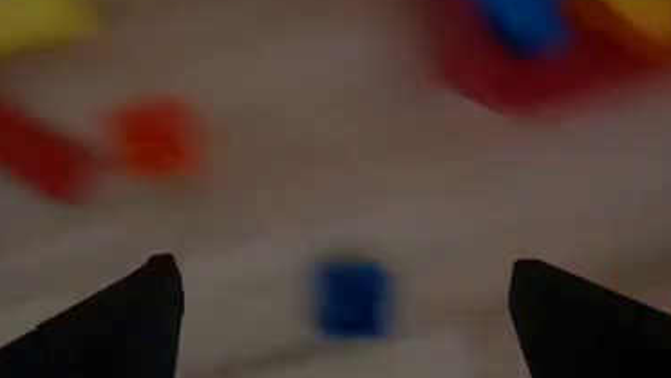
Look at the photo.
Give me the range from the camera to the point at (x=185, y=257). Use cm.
27.5 centimeters
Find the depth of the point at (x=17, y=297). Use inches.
10.4 inches
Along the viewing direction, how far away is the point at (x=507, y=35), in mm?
262 millimeters
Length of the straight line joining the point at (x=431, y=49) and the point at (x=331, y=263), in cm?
11.3 centimeters
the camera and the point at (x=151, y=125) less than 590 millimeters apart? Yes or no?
yes
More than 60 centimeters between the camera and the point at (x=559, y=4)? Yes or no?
no
